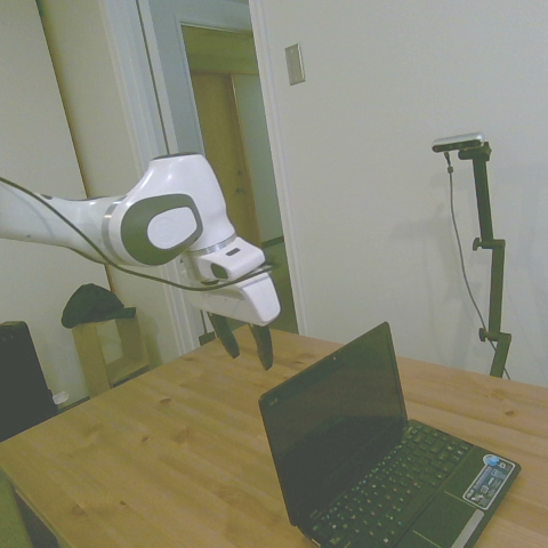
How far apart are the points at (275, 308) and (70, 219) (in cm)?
29.5
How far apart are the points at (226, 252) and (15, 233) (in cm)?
25.2
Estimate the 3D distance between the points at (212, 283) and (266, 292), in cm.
9.0
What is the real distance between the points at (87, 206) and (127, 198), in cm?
8.5
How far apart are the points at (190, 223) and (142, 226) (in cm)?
6.2
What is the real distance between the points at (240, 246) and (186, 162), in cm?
13.6
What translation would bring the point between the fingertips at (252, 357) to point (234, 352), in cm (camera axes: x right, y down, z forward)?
-3.5, -0.6, 2.2
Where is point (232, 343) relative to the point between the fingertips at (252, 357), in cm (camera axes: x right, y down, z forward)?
-3.7, -2.2, 1.6
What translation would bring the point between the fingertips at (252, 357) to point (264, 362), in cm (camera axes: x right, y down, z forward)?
2.4, -0.1, -4.4
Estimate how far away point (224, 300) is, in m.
0.686
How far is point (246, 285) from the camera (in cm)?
61.5
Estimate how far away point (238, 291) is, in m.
0.653
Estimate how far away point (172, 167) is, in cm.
58.4
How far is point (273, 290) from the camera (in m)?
0.640
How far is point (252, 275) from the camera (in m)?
0.627
